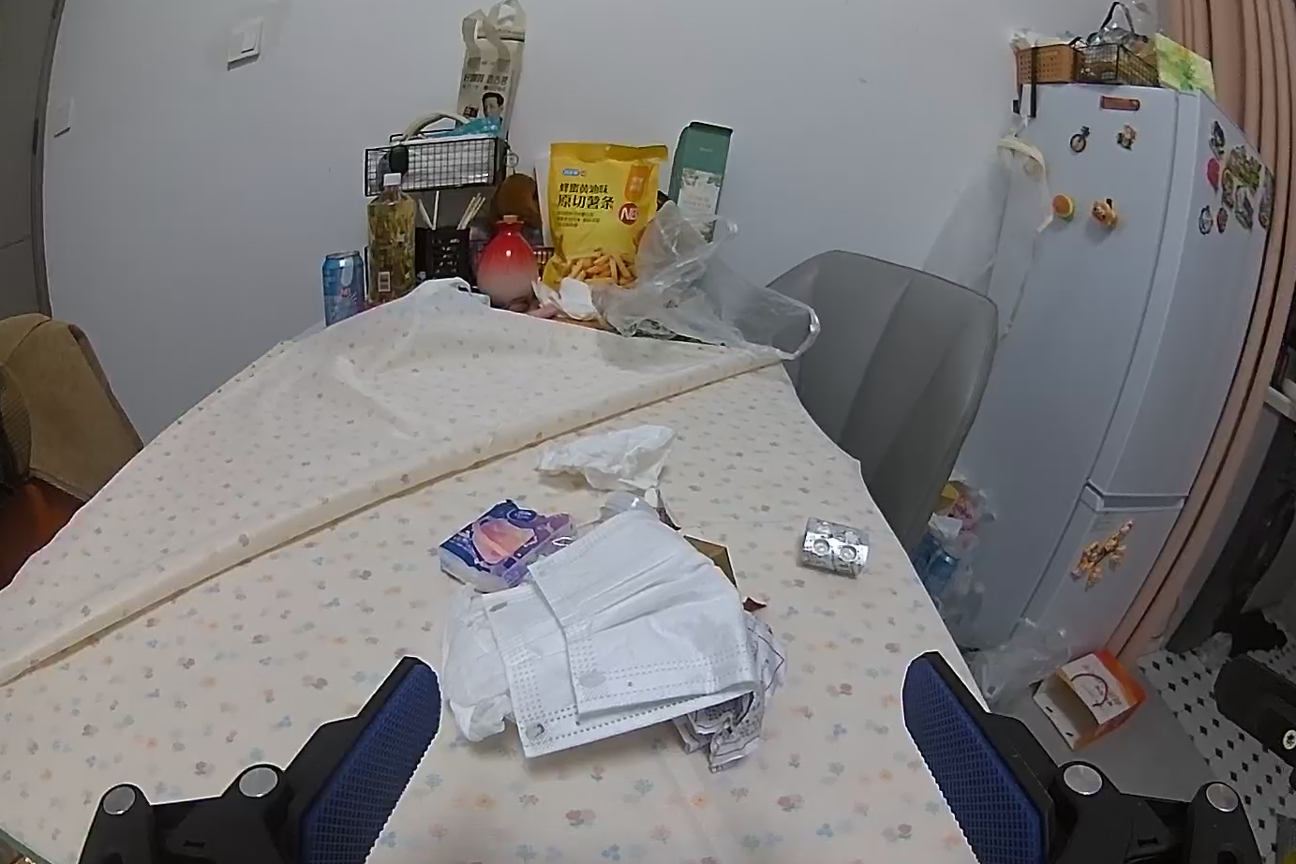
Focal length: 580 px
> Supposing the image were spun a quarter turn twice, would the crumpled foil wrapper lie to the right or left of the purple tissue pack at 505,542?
Left
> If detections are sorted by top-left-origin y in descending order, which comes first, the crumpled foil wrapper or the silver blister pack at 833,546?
The crumpled foil wrapper
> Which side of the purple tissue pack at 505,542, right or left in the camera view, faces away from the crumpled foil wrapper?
Left
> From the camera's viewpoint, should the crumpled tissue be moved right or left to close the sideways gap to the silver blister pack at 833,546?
Right
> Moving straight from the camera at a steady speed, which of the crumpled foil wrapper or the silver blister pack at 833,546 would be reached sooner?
The crumpled foil wrapper
